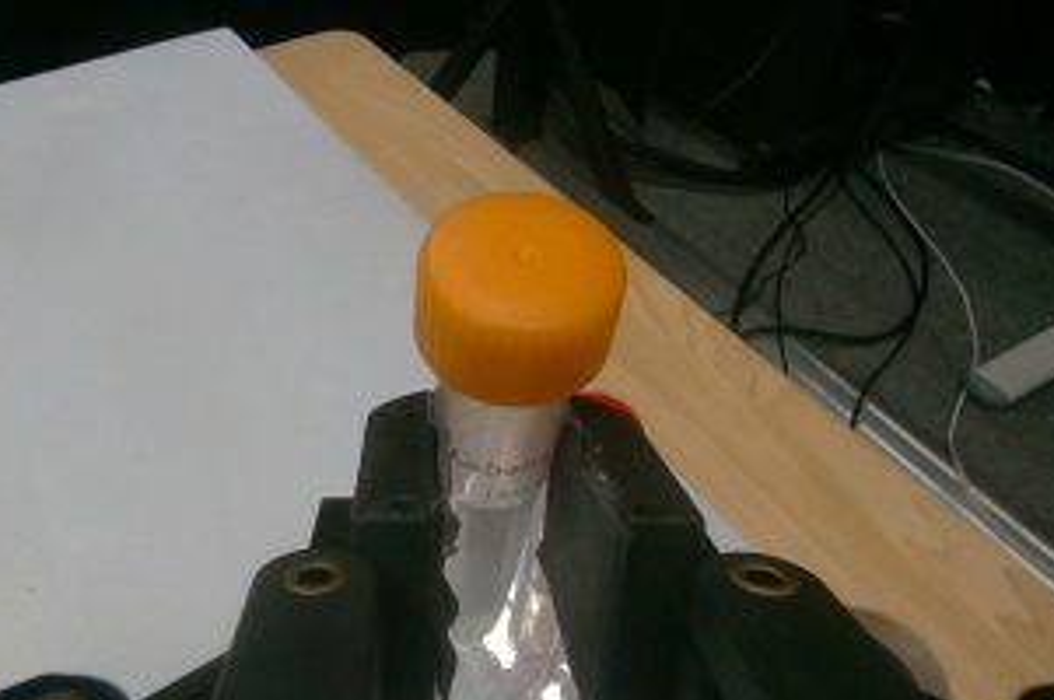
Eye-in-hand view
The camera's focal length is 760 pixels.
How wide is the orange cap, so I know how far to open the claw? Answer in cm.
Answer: 1.7 centimeters.
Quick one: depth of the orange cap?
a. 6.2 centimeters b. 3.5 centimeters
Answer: a. 6.2 centimeters
